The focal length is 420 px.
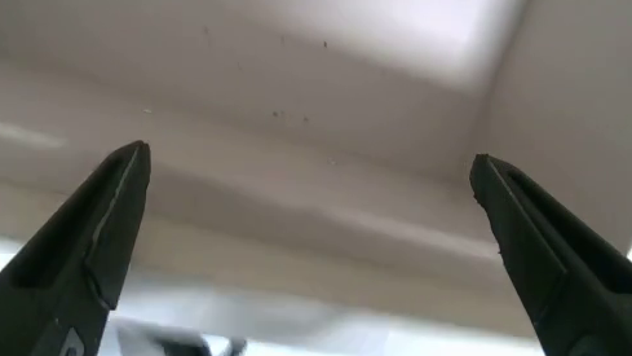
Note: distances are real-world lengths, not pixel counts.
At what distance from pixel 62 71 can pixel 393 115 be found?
0.675 ft

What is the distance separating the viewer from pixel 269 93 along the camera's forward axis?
26.5 cm

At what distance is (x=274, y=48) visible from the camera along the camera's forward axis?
10.16 inches

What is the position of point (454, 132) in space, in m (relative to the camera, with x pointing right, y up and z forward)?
(0.093, 0.030, 0.292)

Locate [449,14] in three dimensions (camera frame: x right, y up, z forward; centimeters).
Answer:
(8.2, 10.1, 26.7)

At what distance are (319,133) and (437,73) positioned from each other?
0.086m

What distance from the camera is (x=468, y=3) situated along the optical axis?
266 mm

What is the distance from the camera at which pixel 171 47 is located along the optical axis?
0.245 metres

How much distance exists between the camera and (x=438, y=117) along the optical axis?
28.9cm

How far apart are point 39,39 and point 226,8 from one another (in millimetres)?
108

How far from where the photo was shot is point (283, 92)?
0.267m

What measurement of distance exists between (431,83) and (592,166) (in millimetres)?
114

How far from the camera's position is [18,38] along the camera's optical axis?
224 millimetres

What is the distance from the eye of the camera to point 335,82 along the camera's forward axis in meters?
0.271

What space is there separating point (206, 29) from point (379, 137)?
130 millimetres

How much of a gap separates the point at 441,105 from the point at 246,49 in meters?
0.133

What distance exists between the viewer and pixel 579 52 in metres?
0.217

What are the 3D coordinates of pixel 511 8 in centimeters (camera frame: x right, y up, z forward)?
(12.0, 10.5, 26.9)
